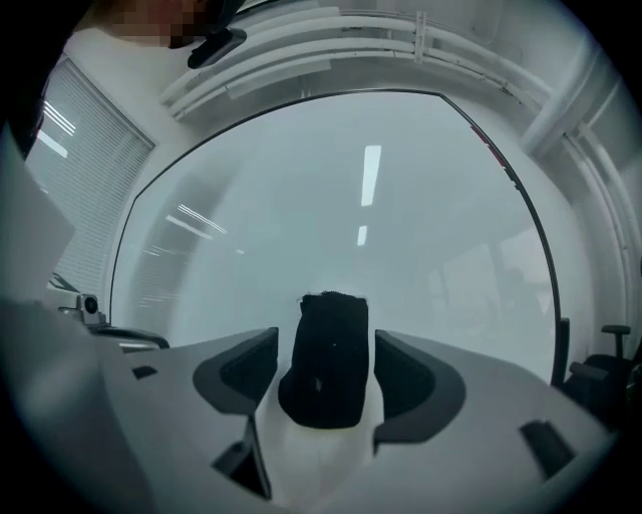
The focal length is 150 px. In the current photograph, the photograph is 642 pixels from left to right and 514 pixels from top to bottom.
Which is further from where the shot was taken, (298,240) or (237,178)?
(237,178)

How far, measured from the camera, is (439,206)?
0.556 feet

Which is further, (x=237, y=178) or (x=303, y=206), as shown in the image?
(x=237, y=178)

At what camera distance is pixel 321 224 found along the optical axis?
7.05 inches

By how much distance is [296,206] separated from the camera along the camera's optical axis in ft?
0.63

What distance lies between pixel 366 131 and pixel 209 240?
331 mm

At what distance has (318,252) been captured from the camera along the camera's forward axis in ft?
0.56

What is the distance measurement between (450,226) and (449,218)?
0.01 metres

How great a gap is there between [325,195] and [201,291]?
226 millimetres

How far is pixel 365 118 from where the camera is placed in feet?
0.77

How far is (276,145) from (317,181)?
138 millimetres

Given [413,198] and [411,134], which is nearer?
[413,198]

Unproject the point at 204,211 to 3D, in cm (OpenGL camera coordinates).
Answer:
(-21.7, 8.3, -23.0)

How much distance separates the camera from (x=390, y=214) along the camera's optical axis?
175 millimetres

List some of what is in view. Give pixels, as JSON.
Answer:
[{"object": "whiteboard", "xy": [401, 251]}]

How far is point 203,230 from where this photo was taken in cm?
21.7

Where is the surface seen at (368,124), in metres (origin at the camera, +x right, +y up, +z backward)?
(0.087, 0.251, -0.229)

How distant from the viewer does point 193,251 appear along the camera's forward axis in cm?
21.0
